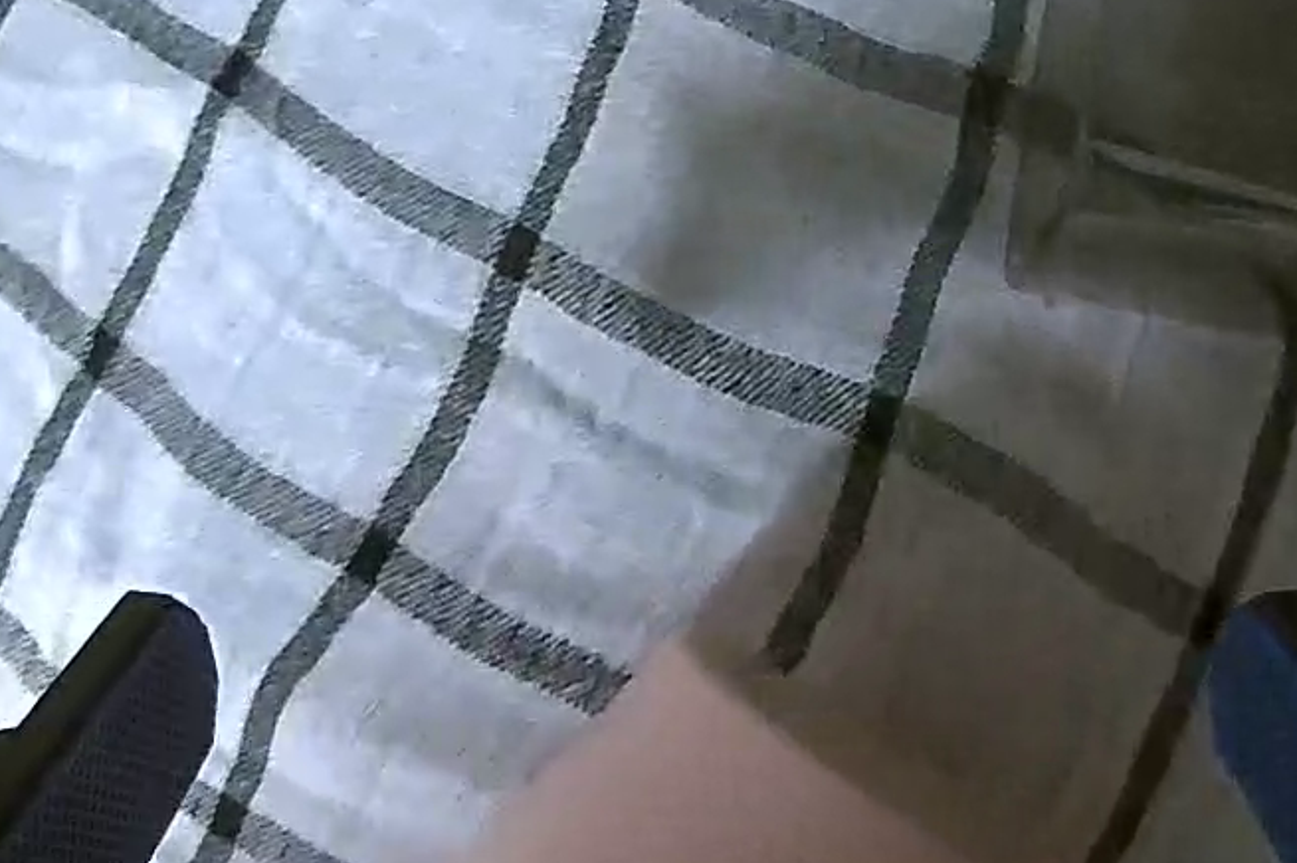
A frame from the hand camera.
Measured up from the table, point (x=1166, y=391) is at 0.0 inches.
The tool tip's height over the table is 1.7 inches.
